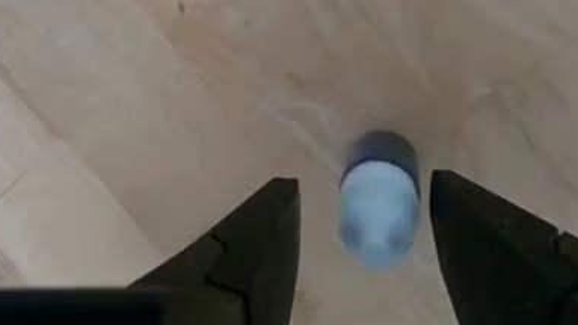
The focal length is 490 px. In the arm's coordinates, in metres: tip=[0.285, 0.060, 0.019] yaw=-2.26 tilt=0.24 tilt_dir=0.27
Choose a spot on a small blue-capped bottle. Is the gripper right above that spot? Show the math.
Small blue-capped bottle: at (379, 183)
Spot straight below the gripper: (365, 187)
Gap right in the picture ≈ 0.004 m
Gap up in the picture ≈ 0.003 m
Picture right, in the arm's axes = (cos(yaw), sin(yaw)) = (cos(-2.26), sin(-2.26)) = (-0.636, -0.772)
Picture up, in the arm's axes = (-sin(yaw), cos(yaw)) = (0.772, -0.636)
Move = gap right · picture right + gap up · picture up = 0.004 · (-0.636, -0.772) + 0.003 · (0.772, -0.636) = (0.000, -0.005) m
New position = tip + move = (0.285, 0.060) + (0.000, -0.005) = (0.285, 0.055) m
Distance to move = √(0.000² + (-0.005)²) = 0.005 m
Lined up (within 0.02 m)? 0.005 < 0.02, so yes
